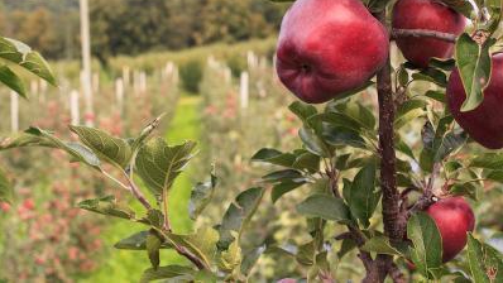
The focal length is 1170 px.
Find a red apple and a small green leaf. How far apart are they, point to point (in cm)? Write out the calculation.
Red apple: pixel (329, 44), depth ≈ 86.7 cm
Small green leaf: pixel (473, 70), depth ≈ 82.9 cm
Gap in the image plane ≈ 10.2 cm
Depth gap = 86.7 - 82.9 = 3.8 cm
Straight-line distance = √(gap in the image plane² + depth gap²) = √(10.2² + 3.8²) = 10.9 cm
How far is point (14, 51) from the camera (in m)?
1.037
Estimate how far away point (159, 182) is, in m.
0.944
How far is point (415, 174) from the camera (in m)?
1.036
